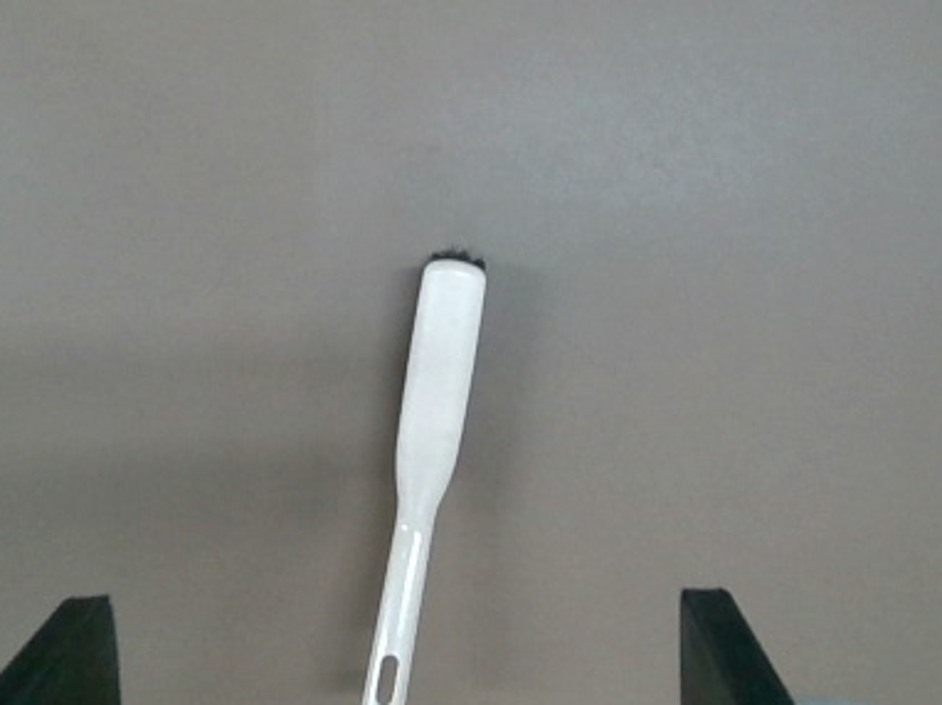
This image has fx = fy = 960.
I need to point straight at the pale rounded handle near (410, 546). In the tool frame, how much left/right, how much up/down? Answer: Shift 1.8 centimetres to the left and 16.8 centimetres down.
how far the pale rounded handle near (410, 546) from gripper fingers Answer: It measures 44.9 centimetres.
